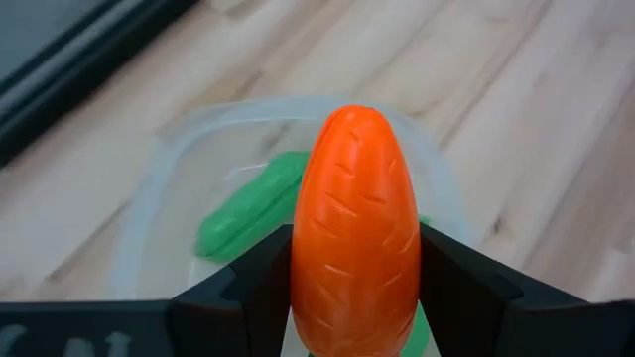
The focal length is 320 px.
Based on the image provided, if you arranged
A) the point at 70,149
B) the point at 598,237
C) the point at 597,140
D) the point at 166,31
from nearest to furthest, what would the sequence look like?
the point at 598,237 → the point at 597,140 → the point at 70,149 → the point at 166,31

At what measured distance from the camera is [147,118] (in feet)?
0.797

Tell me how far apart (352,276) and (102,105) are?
0.260m

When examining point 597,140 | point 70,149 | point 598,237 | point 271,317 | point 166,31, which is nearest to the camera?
point 271,317

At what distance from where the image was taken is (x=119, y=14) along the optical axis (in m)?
0.260

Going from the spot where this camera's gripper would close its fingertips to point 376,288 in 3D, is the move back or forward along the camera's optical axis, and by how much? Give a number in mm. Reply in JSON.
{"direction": "back", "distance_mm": 28}

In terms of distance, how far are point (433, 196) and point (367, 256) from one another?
0.140 m

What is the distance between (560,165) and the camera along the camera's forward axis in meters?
0.208

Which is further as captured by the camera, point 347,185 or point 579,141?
point 579,141

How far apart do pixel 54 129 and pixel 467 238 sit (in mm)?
308

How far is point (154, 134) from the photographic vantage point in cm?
23.7

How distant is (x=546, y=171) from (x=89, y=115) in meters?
0.331

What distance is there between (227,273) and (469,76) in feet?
0.765

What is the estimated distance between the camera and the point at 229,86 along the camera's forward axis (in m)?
0.248

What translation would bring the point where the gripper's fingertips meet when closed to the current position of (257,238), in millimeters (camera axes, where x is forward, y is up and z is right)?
(66, -12, -45)

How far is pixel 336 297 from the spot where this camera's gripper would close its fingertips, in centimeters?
2.9

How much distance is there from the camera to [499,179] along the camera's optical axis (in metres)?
0.207

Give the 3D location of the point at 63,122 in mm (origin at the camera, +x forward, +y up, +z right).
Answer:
(247, 46, -199)

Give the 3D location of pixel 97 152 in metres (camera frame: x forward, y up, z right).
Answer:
(0.235, 0.022, -0.164)

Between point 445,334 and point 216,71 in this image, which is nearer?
point 445,334

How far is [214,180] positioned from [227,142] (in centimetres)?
3.2

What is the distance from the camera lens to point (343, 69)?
247 mm

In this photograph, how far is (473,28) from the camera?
253 millimetres

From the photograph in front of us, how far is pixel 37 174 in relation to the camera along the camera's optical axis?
0.760 ft

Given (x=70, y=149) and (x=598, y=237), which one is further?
(x=70, y=149)

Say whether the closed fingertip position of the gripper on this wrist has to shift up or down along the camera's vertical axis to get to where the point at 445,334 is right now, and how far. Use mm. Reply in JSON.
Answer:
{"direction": "down", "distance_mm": 19}

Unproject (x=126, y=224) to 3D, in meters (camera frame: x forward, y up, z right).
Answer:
(0.213, -0.029, -0.130)
